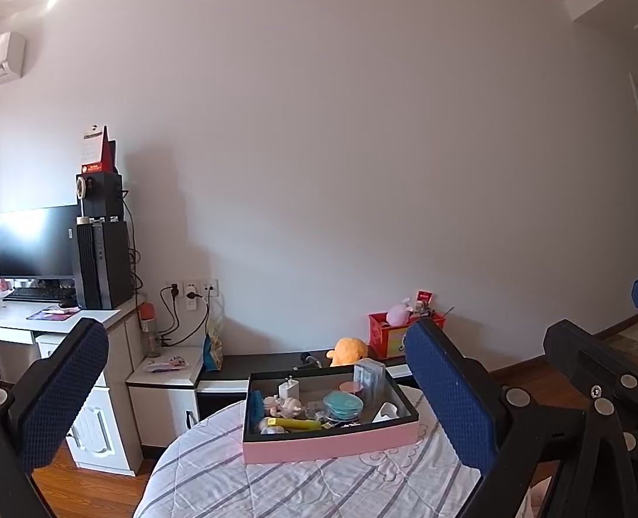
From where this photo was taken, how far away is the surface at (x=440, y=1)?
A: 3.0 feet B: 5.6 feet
B
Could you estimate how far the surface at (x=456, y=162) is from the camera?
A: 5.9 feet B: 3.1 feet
A
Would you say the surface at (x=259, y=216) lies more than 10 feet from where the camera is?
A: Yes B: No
B
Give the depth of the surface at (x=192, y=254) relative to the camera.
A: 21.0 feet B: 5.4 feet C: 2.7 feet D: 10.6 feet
B
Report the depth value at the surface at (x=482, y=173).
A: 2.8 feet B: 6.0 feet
B
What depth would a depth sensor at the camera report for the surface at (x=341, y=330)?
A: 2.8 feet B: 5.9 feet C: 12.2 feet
B
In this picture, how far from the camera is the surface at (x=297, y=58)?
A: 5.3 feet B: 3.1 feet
A
